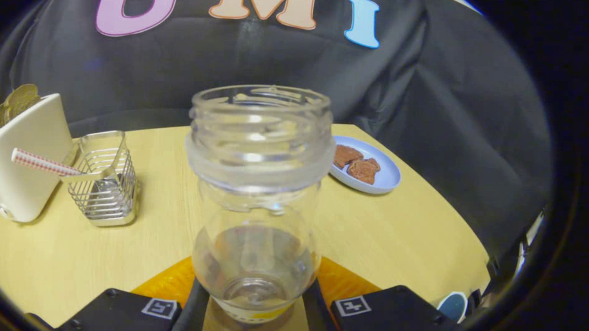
The spot at (347, 138) is more remote from the camera than the spot at (259, 298) by 40.7cm.
From the viewpoint of this photo, the spot at (173, 144) is 35.8cm away.
Measured from the camera, the spot at (366, 138) is 61.6cm away.
Between the spot at (201, 209) and the spot at (202, 211), the distance is 0.4cm.
